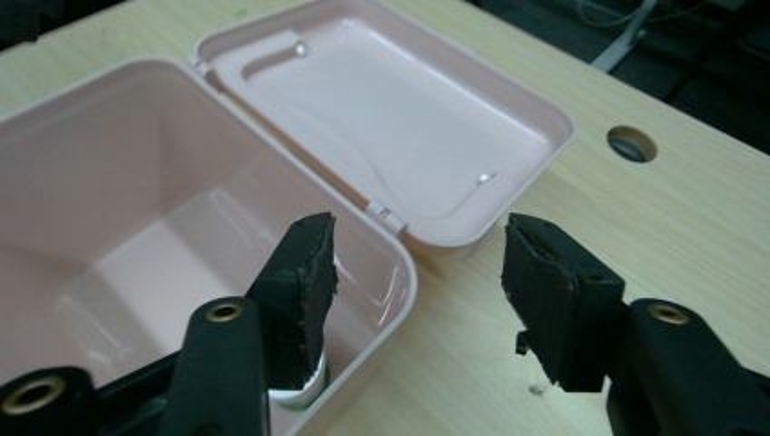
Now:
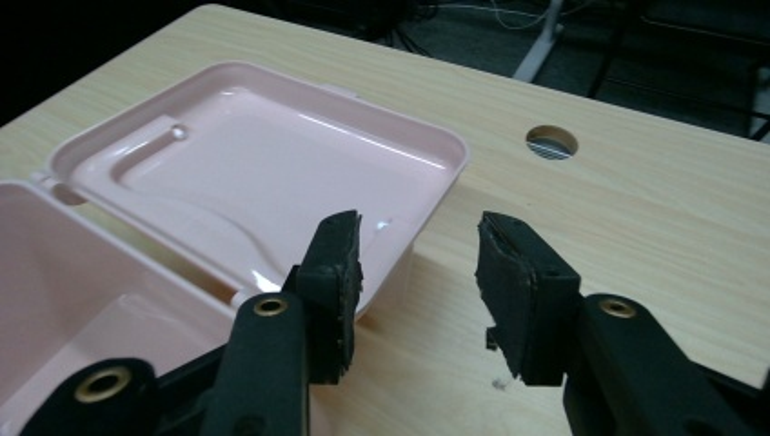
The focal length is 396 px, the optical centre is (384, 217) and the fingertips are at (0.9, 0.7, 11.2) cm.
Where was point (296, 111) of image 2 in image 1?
[410, 55]
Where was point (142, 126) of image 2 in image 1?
[269, 35]
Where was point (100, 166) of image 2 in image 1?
[233, 63]
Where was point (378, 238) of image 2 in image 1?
[481, 189]
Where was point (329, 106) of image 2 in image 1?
[445, 57]
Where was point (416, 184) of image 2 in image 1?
[518, 150]
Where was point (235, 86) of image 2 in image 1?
[355, 17]
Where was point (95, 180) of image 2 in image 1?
[229, 75]
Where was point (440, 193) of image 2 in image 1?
[543, 162]
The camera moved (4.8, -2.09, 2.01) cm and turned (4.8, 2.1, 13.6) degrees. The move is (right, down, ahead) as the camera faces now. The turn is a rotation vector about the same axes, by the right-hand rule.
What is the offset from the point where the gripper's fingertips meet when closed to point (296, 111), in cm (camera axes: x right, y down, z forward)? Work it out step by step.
Same point in image 1: (410, 55)
Lens distortion: small
With the camera's turn undone = (410, 55) rotated by (-4.8, -2.1, -13.6) degrees = (361, 92)
Parallax in x = 361 − 296 = 65 px
Pixels from centre = 361 − 384 = -23 px
Depth = (focal length × move right − pixels from centre × move ahead) / parallax = (396 × 4.8 − (-23) × 2.01) / 65 = (1900.8 − (-46.23)) / 65 = 1947.03 / 65 = 30.0 cm
Right of the camera = (x − centre x) × depth / focal length = (296 − 384) × 30.0 / 396 = -6.7 cm
Down from the camera = (y − centre y) × depth / focal length = (111 − 217) × 30.0 / 396 = -8.0 cm
From the fingertips = (right, down, depth) − fingertips = (-6.7, -8.0, 30.0) − (0.9, 0.7, 11.2) = (-7.6, -8.7, 18.8) cm
Is that point where the fingertips would close? no
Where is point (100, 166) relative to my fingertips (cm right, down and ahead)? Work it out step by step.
Same point in image 1: (233, 63)
Lens distortion: small
With the camera's turn undone = (233, 63) rotated by (-4.8, -2.1, -13.6) degrees = (192, 138)
Parallax in x = 192 − 100 = 92 px
Pixels from centre = 192 − 384 = -192 px
Depth = (focal length × move right − pixels from centre × move ahead) / parallax = (396 × 4.8 − (-192) × 2.01) / 92 = (1900.8 − (-385.92)) / 92 = 2286.72 / 92 = 24.9 cm
Right of the camera = (x − centre x) × depth / focal length = (100 − 384) × 24.9 / 396 = -17.9 cm
Down from the camera = (y − centre y) × depth / focal length = (166 − 217) × 24.9 / 396 = -3.2 cm
From the fingertips = (right, down, depth) − fingertips = (-17.9, -3.2, 24.9) − (0.9, 0.7, 11.2) = (-18.8, -3.9, 13.7) cm
Is that point where the fingertips would close? no
